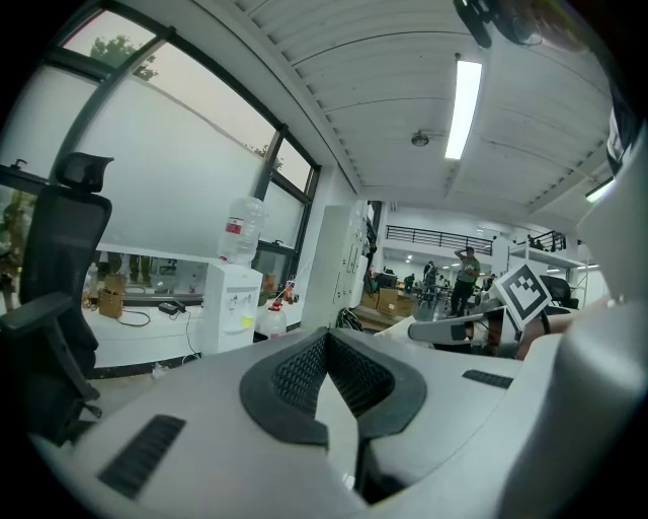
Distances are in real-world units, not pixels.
Point (394, 129) and point (317, 157) are 1.2m apart.
Straight-line distance, point (205, 257) to point (372, 256): 3.4m.
The real-world distance between point (232, 180) and point (371, 322) is approximately 2.9m.
Along the camera's viewing axis, point (459, 234) is 6.0m out.
Of point (205, 257) and point (394, 129), the one in front from the camera's view is point (205, 257).
Between point (372, 256) and point (232, 180), the more distant from the lens is point (372, 256).
